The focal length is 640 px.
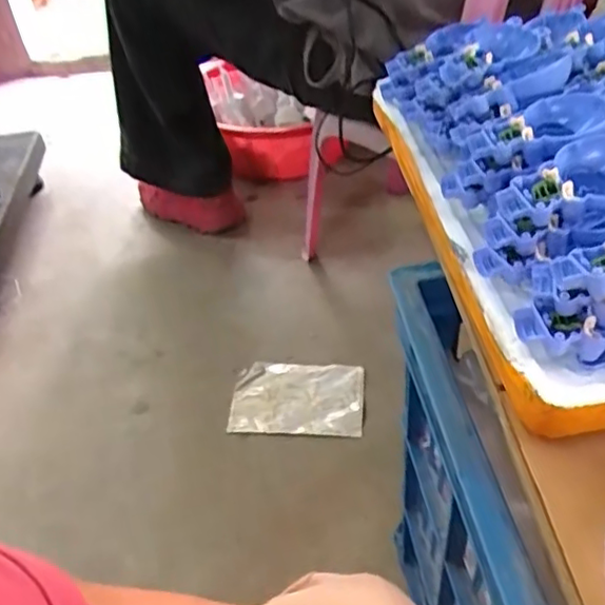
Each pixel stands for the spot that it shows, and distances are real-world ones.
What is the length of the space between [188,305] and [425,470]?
0.689 m

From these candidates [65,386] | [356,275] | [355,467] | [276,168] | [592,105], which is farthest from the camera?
[276,168]

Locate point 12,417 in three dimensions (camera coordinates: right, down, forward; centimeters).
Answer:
(-45.3, 18.0, 100.3)

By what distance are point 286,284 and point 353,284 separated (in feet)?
0.417

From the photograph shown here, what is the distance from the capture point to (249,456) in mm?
907

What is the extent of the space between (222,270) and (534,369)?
931mm

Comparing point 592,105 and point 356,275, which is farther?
point 356,275

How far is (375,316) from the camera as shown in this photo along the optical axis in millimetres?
1151

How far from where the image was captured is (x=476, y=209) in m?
0.471

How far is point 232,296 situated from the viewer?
120.7 cm

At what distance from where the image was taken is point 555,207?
386 millimetres

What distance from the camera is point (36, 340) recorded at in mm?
1090

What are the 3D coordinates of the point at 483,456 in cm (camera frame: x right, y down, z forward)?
(11.4, 9.7, 40.6)

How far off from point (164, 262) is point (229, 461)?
48.3cm

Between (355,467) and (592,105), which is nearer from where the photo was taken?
(592,105)

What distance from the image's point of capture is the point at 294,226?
130.5 cm

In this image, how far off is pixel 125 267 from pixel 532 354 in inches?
40.03

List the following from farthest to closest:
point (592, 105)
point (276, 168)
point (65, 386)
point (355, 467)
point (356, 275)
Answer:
1. point (276, 168)
2. point (356, 275)
3. point (65, 386)
4. point (355, 467)
5. point (592, 105)

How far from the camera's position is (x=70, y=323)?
112.9 centimetres

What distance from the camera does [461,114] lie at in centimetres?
50.8

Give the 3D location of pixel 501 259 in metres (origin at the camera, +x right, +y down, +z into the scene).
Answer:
(0.127, -0.027, 0.410)

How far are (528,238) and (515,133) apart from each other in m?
0.097

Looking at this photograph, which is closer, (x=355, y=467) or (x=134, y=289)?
(x=355, y=467)
